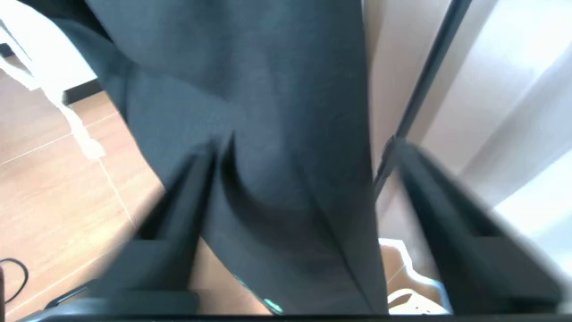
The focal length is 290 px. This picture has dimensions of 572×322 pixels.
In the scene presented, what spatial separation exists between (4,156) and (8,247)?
21.68 inches

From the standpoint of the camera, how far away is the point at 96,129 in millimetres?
1539

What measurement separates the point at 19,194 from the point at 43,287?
0.504 m

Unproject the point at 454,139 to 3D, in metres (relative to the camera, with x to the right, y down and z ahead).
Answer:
(0.448, -0.061, 0.754)

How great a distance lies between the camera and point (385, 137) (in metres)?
0.960

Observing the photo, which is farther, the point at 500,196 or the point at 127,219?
the point at 127,219

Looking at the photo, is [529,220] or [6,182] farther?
[6,182]

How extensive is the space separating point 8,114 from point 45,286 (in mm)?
1145

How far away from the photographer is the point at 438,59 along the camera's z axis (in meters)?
0.350

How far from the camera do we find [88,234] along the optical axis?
1170 millimetres

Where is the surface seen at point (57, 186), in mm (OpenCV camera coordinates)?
(-1056, 113, 1311)

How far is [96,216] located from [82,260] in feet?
0.627

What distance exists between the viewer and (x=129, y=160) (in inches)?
55.69

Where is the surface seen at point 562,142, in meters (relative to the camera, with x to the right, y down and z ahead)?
(0.529, -0.037, 0.540)

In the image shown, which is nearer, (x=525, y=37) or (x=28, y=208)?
(x=525, y=37)

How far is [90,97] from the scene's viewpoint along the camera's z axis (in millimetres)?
1708

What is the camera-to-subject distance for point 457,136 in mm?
741

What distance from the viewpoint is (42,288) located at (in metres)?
1.036

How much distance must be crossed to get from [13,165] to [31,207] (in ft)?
0.991

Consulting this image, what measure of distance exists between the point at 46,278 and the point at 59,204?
13.14 inches

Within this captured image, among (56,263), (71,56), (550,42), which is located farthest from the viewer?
(71,56)

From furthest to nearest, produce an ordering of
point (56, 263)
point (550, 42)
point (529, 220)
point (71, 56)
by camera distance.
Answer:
point (71, 56), point (56, 263), point (529, 220), point (550, 42)

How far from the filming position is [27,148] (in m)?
1.438
